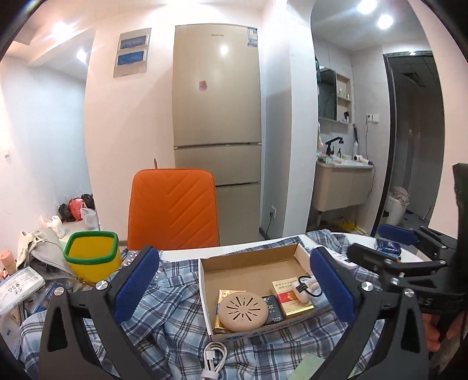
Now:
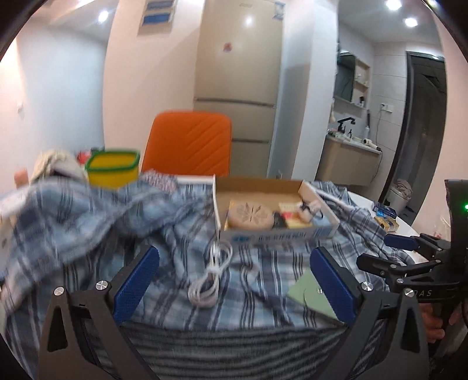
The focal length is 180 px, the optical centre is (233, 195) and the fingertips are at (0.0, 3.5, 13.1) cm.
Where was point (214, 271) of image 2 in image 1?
[210, 376]
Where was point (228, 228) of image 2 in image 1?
[220, 326]
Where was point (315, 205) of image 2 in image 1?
[313, 283]
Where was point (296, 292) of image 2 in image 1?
[295, 379]
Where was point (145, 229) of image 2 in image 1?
[135, 339]
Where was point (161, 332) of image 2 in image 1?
out of view
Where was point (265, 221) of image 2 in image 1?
[258, 316]
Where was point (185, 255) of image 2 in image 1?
[179, 358]
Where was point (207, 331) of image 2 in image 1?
out of view
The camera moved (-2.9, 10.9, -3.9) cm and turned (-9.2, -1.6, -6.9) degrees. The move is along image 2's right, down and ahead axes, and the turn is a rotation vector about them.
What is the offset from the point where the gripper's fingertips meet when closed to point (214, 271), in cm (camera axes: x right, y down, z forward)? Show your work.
Match in image 1: (210, 376)
Lens distortion: too large to triangulate
Estimated depth: about 21.8 cm
Right of the camera: about -2.4 cm
Down from the camera: about 9.9 cm
Offset = (right, down, depth) - fingertips = (-2.4, 9.9, 21.8) - (0.0, 3.5, 13.1) = (-2.4, 6.4, 8.7) cm
Between the fingers? no
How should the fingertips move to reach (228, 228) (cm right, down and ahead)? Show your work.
Match in image 1: (220, 326)
Lens distortion: too large to triangulate
Estimated depth: about 29.9 cm
Right of the camera = (x - centre x) * depth / focal length = (228 - 233) * 29.9 / 180 = -0.8 cm
Down from the camera = (y - centre y) * depth / focal length = (228 - 195) * 29.9 / 180 = 5.5 cm
Offset = (right, down, depth) - fingertips = (-0.8, 5.5, 29.9) - (0.0, 3.5, 13.1) = (-0.8, 2.0, 16.8) cm
Between the fingers? no
